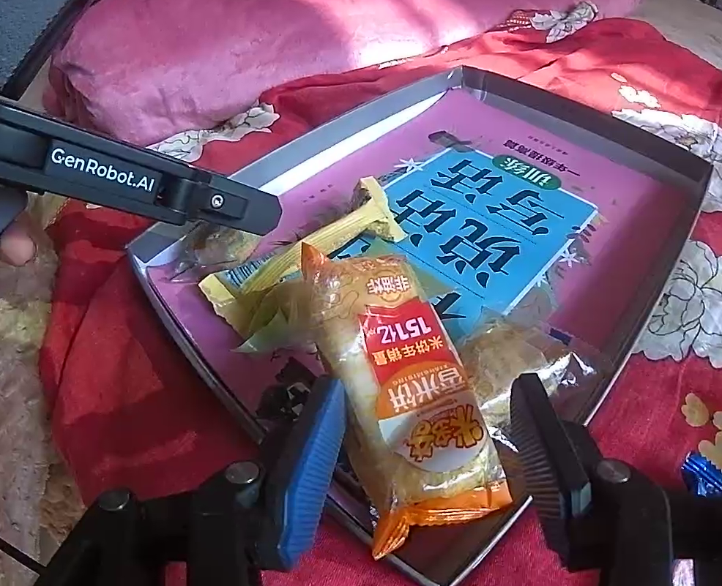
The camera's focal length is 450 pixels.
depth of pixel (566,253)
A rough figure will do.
~22 cm
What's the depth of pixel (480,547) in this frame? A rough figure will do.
~11 cm
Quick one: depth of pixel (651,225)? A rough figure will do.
~23 cm
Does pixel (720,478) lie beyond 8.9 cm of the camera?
yes
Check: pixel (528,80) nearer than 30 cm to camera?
no
